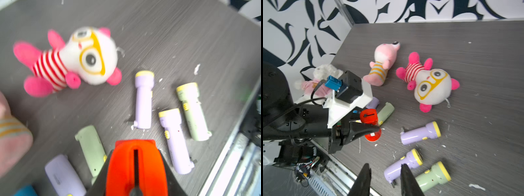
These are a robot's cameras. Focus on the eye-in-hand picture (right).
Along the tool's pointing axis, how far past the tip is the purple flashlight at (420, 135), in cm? 20.8
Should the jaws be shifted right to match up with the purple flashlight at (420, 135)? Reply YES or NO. YES
